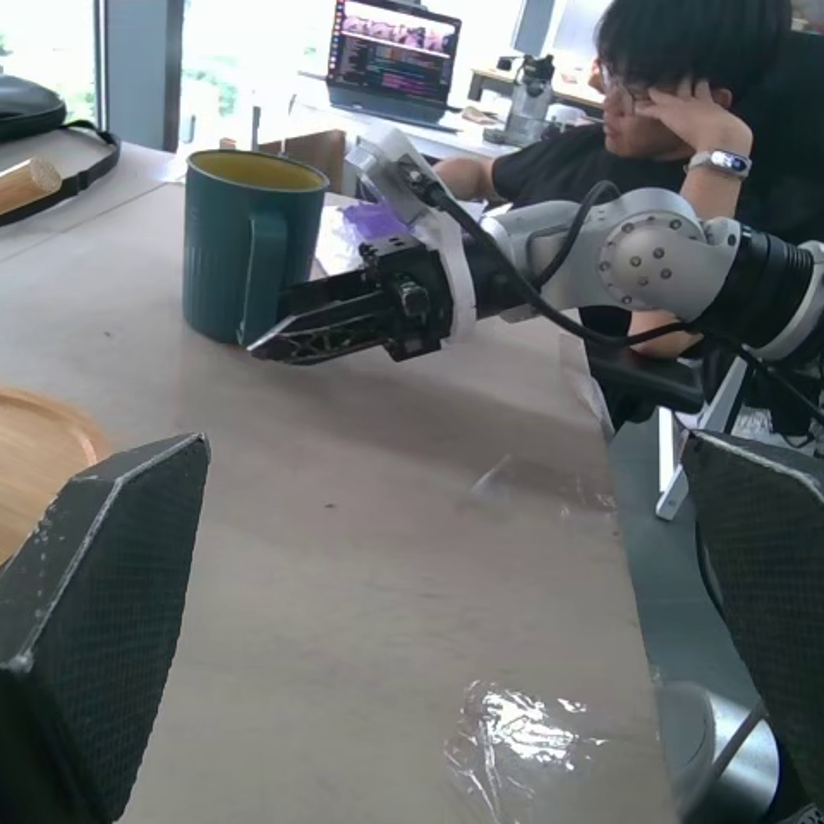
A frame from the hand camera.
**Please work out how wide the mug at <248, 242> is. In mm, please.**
About 71mm

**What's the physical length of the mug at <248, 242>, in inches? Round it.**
About 4in

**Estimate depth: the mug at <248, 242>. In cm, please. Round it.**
About 36cm

